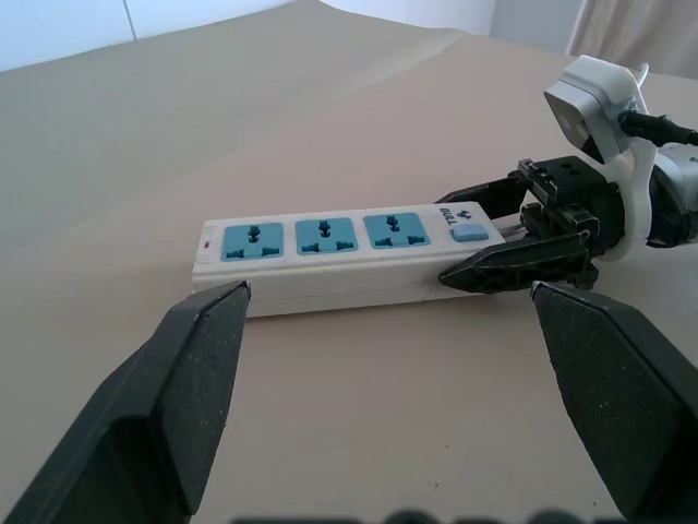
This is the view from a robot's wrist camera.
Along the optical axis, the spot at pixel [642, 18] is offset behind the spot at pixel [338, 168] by 84 cm.
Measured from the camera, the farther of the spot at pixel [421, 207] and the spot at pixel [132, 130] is the spot at pixel [132, 130].
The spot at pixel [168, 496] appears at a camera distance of 7 cm.
